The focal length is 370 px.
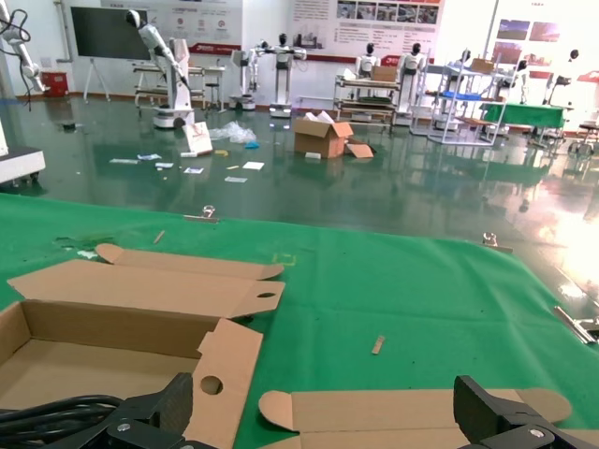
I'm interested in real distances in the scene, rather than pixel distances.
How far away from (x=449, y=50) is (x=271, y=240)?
556.2 centimetres

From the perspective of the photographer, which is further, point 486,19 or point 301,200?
point 486,19

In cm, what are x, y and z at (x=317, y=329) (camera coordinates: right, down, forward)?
(2.1, 13.2, 47.1)

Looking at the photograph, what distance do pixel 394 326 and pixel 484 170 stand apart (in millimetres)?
3983

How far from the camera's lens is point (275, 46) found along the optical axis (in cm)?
543.0

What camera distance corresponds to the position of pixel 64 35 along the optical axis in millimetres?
5430

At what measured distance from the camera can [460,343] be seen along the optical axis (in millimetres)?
462

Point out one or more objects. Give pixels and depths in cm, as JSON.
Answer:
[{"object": "plain lid", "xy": [402, 412], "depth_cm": 35.9}]

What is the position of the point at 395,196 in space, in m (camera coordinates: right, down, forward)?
(0.811, -0.259, 3.170)

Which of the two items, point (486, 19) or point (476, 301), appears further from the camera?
point (486, 19)

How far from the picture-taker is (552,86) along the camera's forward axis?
4.93 m

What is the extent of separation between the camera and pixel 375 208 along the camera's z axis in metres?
2.93

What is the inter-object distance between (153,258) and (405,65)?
532.2cm

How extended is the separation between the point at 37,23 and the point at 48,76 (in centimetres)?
68.8

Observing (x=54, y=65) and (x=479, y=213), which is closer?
(x=479, y=213)

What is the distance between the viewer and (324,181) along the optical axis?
341.3 centimetres

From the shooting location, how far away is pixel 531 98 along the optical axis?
5.08 m

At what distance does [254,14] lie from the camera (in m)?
5.30
